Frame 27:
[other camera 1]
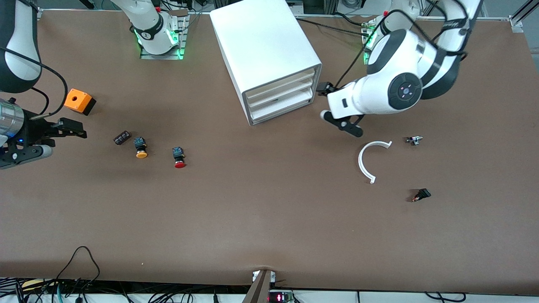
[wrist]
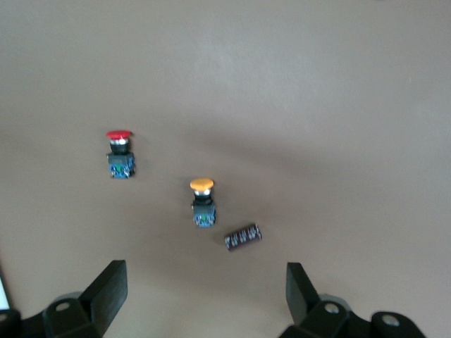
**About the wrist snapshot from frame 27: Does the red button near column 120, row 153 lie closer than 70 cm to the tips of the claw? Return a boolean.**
true

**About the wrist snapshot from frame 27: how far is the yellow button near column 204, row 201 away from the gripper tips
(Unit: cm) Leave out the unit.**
29.9

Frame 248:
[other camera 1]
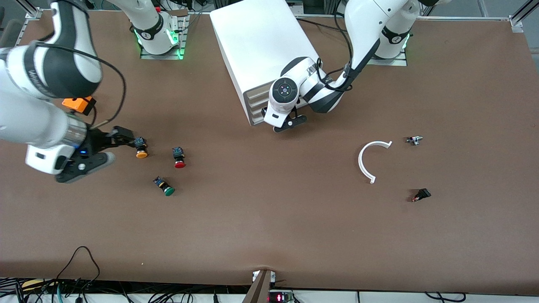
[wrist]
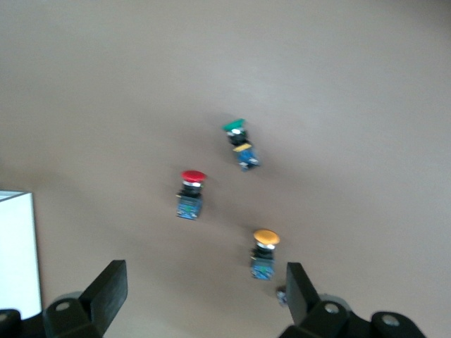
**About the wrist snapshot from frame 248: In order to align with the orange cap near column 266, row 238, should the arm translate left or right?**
right

